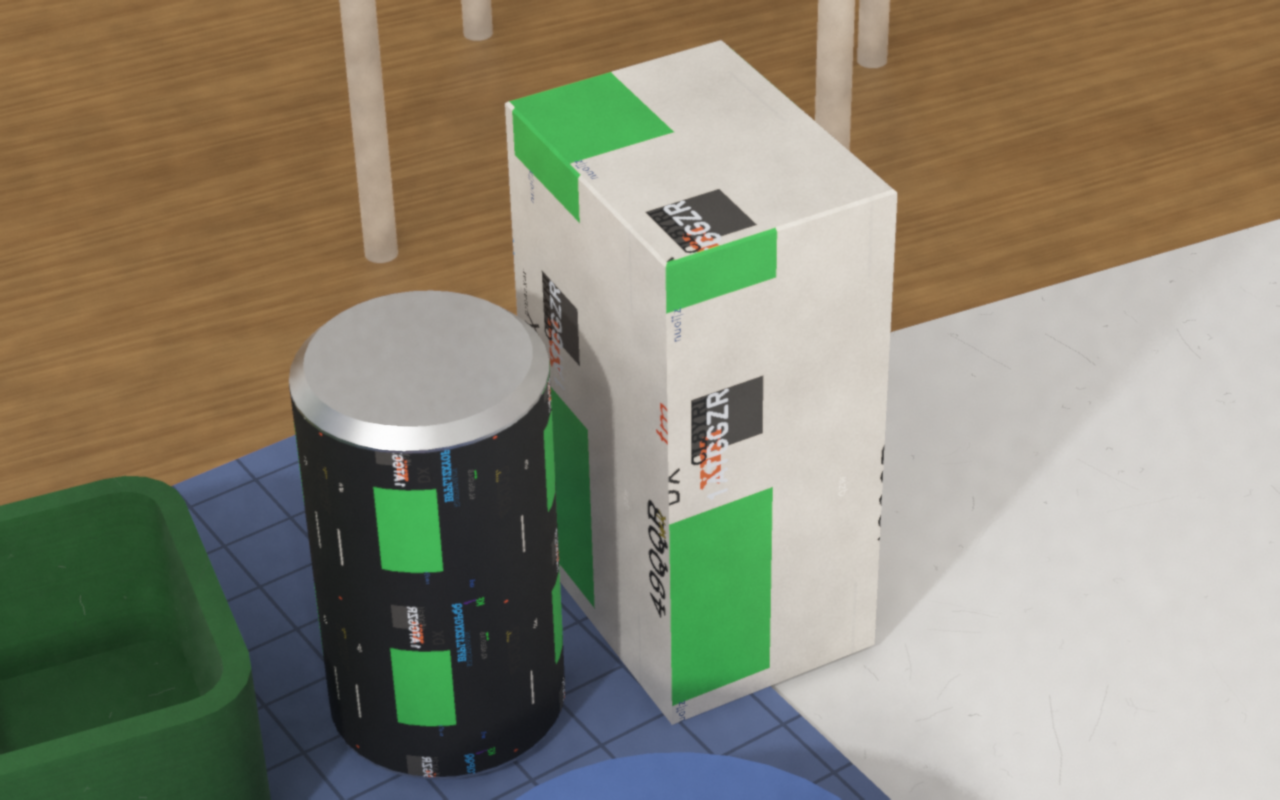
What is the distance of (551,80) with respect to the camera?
7.937 ft

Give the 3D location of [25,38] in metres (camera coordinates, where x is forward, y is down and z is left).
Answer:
(2.500, -0.349, 0.594)

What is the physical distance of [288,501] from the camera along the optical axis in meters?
0.801

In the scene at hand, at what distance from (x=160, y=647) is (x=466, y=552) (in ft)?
0.445

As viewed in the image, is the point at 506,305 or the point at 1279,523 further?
the point at 506,305

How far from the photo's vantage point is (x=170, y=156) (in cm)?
232.5

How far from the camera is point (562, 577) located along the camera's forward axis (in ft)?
2.508

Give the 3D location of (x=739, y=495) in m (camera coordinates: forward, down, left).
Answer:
(0.682, 0.025, -0.026)

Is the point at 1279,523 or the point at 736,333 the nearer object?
the point at 736,333

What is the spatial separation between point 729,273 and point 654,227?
22 mm

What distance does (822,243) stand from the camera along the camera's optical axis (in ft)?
2.122

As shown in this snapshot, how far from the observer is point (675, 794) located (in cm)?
63.4

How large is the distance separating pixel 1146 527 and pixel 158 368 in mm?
1395

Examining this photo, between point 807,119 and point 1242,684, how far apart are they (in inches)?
8.14

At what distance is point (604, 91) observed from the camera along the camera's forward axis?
690 mm

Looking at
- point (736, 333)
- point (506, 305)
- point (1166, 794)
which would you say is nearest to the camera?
point (736, 333)

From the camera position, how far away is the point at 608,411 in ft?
2.261
